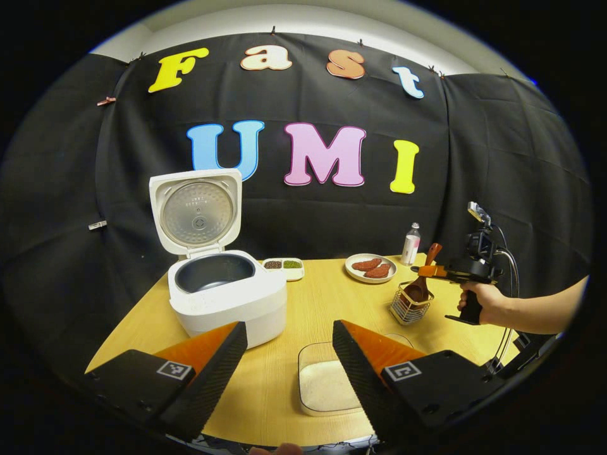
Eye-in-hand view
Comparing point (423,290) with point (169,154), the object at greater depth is point (169,154).
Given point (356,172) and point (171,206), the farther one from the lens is point (356,172).
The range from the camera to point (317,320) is 46.8 cm.
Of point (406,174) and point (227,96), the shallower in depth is point (227,96).
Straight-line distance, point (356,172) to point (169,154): 81.8 cm.
